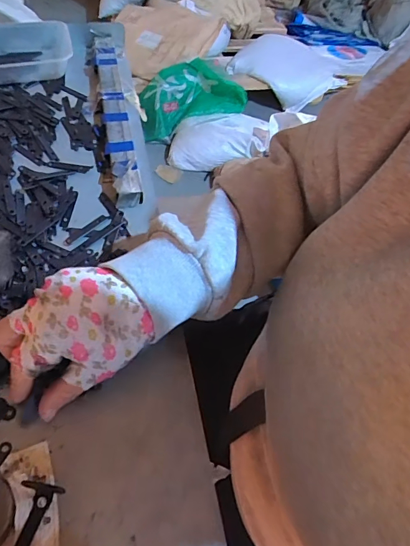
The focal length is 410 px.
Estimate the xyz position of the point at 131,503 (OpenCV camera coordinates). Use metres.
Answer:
(-0.051, 0.154, 0.293)

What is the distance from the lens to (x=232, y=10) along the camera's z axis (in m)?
1.847

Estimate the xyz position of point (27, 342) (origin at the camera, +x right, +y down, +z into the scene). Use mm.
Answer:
(-119, 45, 268)

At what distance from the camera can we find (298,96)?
1.911m

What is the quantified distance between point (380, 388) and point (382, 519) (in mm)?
69

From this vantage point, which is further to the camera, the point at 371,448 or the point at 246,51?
the point at 246,51

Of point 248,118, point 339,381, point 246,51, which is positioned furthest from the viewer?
point 246,51

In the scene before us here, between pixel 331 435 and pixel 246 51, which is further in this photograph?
pixel 246 51

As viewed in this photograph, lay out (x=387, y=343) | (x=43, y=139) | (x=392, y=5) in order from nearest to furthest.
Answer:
1. (x=387, y=343)
2. (x=43, y=139)
3. (x=392, y=5)

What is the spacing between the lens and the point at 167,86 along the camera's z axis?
1.650 meters

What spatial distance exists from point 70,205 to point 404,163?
0.309 m

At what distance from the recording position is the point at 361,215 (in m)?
0.260

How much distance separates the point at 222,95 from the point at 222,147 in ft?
1.197

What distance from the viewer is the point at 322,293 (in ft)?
0.955

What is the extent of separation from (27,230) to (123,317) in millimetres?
166

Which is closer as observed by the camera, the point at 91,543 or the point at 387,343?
the point at 387,343

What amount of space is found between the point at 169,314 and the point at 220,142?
4.405 ft

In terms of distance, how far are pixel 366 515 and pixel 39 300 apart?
230mm

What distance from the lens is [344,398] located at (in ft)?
0.850

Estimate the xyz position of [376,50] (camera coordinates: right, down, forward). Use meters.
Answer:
(0.977, -1.275, 2.271)

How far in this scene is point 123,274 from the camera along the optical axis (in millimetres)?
293

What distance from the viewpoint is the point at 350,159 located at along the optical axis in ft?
0.892

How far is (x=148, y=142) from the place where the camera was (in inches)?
65.25
